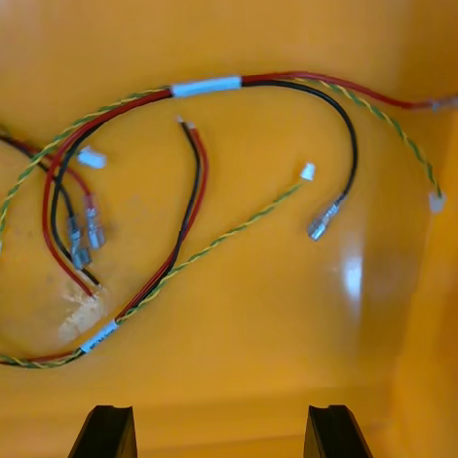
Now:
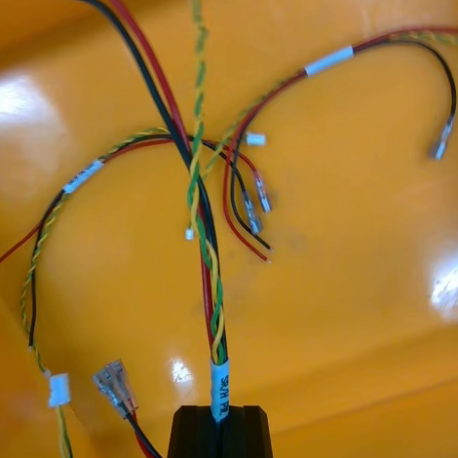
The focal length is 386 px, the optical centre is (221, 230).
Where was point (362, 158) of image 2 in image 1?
[228, 213]
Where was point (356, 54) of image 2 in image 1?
[245, 86]
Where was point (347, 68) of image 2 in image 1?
[230, 102]
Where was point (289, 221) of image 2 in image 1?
[126, 261]
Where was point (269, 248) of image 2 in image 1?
[97, 284]
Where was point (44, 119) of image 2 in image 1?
out of view
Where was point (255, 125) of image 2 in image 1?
[95, 140]
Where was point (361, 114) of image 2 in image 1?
[236, 163]
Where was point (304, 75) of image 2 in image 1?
[168, 96]
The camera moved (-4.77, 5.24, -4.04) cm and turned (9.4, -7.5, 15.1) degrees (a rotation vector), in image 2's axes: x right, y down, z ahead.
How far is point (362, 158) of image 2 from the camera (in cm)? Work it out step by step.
Same point in image 1: (228, 213)
Lens distortion: small
Corrected for the turn = (228, 213) rotated by (-9.4, 7.5, -15.1) degrees = (282, 268)
Shift in y = 268 - 158 = 110 px
Pixels from centre = 268 - 230 = 38 px
Depth = (focal length * move down - pixels from centre * move ahead) / shift = (386 * 5.24 - 38 * (-4.04)) / 110 = (2022.64 - (-153.52)) / 110 = 2176.16 / 110 = 19.8 cm
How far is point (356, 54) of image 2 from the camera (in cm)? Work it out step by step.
Same point in image 1: (245, 86)
Lens distortion: small
Corrected for the turn = (245, 86) rotated by (-9.4, 7.5, -15.1) degrees = (264, 145)
Shift in x = 264 - 356 = -92 px
Pixels from centre = 264 - 221 = 43 px
Depth = (focal length * move right - pixels from centre * move ahead) / shift = (386 * (-4.77) - 43 * (-4.04)) / (-92) = (-1841.22 - (-173.72)) / (-92) = -1667.5 / (-92) = 18.1 cm
